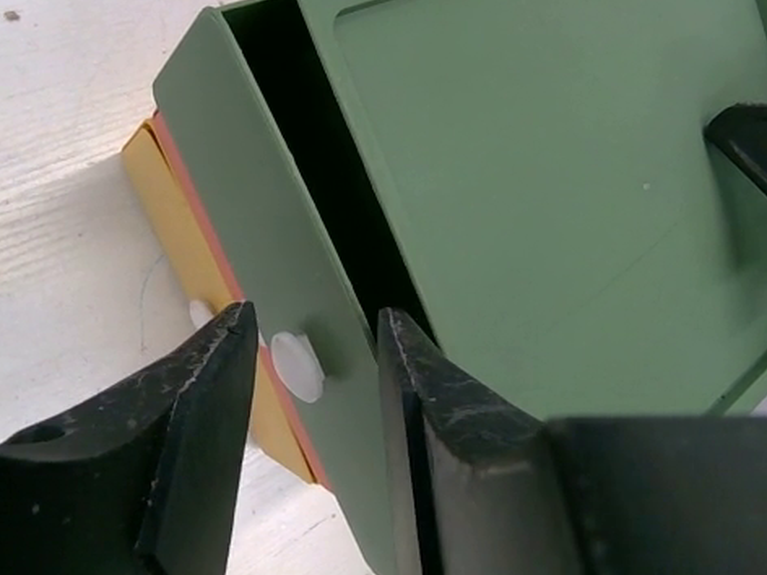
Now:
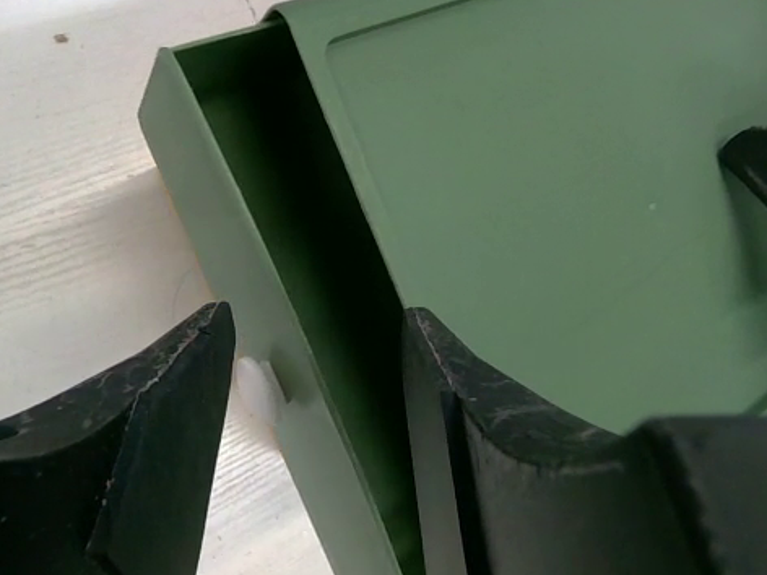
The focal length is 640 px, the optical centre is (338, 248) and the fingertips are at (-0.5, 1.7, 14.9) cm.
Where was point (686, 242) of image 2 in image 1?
[682, 223]
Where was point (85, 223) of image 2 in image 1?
[44, 213]
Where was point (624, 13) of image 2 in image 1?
out of view
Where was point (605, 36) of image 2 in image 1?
[599, 15]
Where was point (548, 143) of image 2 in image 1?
[550, 124]
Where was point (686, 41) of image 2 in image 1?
[673, 21]
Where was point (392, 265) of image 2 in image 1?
[405, 251]
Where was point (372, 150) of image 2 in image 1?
[382, 129]
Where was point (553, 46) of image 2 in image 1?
[551, 24]
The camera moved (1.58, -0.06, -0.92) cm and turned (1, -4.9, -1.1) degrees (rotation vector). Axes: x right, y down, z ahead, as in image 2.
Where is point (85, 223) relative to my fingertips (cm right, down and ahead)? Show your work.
Match in image 1: (44, 213)
Lens distortion: small
Without the rotation = (44, 213) rotated by (-1, 4.9, 1.1) degrees = (109, 220)
Disparity in x = 109 - 85 = 24 px
Pixels from centre = 109 - 338 = -229 px
Depth = (focal length · move right - pixels from centre · move ahead) / disparity = (640 · 1.58 - (-229) · (-0.92)) / 24 = (1011.2 - 210.68) / 24 = 800.52 / 24 = 33.4 cm
Right of the camera = (x - centre x) · depth / focal length = (85 - 338) · 33.4 / 640 = -13.2 cm
Down from the camera = (y - centre y) · depth / focal length = (223 - 248) · 33.4 / 640 = -1.3 cm
Offset = (right, down, depth) - fingertips = (-13.2, -1.3, 33.4) - (-0.5, 1.7, 14.9) = (-12.7, -3.0, 18.5) cm
Is that point where the fingertips would close? no
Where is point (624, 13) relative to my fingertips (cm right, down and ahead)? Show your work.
Match in image 1: out of view, so can't triangulate
Depth ≈ 21.1 cm
Right of the camera = (x - centre x) · depth / focal length = (624 - 338) · 21.1 / 640 = 9.4 cm
Down from the camera = (y - centre y) · depth / focal length = (13 - 248) · 21.1 / 640 = -7.7 cm
Offset = (right, down, depth) - fingertips = (9.4, -7.7, 21.1) - (-0.5, 1.7, 14.9) = (9.9, -9.4, 6.2) cm
Is that point where the fingertips would close? no
